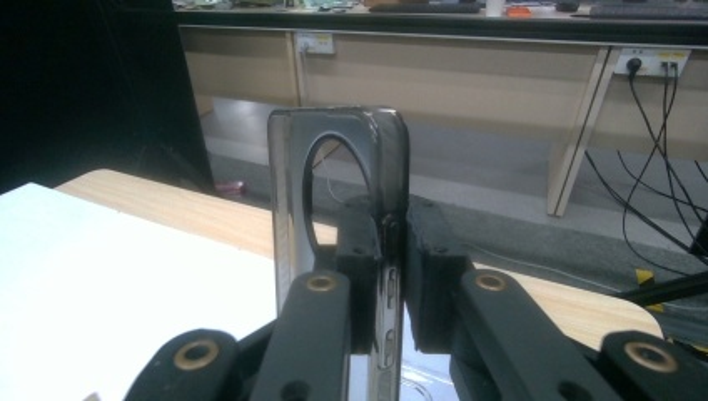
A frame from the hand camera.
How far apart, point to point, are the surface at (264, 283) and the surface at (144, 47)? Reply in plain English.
About 126 cm.
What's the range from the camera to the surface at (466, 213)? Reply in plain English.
161 cm, roughly.
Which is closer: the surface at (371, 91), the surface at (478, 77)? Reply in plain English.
I'd say the surface at (478, 77).
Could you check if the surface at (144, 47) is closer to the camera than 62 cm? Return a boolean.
False
